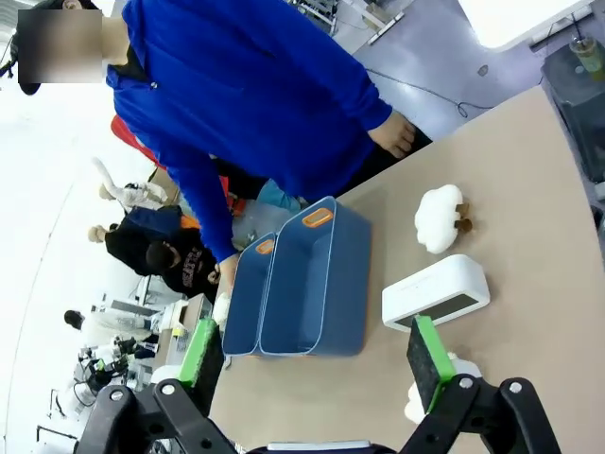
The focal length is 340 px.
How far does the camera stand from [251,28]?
1.597 ft

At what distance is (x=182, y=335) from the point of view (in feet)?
6.231

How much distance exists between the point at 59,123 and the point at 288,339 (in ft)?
15.713

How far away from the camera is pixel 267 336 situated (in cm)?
63.7

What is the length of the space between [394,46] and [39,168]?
433.2 cm

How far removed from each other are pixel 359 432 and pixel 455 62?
203.7cm

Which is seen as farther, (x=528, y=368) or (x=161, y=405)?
(x=528, y=368)

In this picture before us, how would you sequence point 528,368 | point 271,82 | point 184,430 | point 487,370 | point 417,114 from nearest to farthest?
point 184,430 < point 528,368 < point 487,370 < point 271,82 < point 417,114

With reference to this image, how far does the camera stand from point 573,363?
25.2 cm

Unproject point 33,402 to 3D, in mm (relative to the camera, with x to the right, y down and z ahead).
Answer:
(-2978, 1858, 2579)

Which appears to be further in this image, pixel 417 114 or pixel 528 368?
pixel 417 114

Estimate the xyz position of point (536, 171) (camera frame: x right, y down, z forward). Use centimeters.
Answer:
(29.8, -7.9, 36.4)

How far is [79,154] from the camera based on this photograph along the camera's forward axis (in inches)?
151.09

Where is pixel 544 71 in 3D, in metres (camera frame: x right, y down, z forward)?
(0.747, -0.505, 0.793)

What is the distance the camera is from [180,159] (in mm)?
776

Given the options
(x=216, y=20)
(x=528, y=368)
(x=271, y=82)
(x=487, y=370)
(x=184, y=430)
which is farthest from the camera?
(x=271, y=82)

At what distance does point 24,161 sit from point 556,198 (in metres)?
5.056

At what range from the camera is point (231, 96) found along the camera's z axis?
1.878 ft

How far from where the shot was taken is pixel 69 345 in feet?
9.965

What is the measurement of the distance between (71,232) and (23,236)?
656 millimetres

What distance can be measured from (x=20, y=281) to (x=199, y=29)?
4027 mm

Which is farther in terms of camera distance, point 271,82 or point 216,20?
point 271,82

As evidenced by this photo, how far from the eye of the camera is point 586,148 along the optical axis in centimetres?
75.9
